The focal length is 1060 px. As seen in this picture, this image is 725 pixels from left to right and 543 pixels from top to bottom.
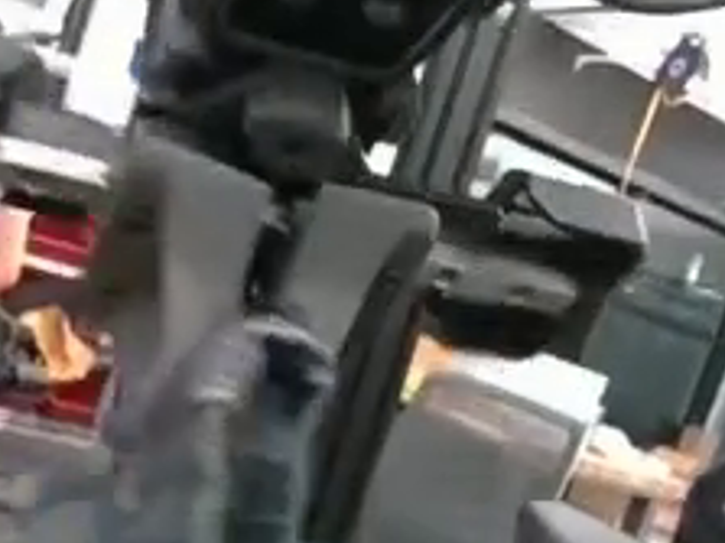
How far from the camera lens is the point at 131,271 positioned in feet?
0.76

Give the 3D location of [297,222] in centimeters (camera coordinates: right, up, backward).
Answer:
(-1.6, 1.1, -25.0)

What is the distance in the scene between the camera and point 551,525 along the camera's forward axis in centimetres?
9.7

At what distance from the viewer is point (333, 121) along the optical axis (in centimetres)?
24.6

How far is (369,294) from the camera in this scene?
256 mm

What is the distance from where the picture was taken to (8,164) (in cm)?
22.5

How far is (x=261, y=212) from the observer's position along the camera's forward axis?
240mm

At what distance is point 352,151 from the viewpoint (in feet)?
0.83

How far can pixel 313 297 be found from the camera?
0.815 feet

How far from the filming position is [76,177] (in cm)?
23.7
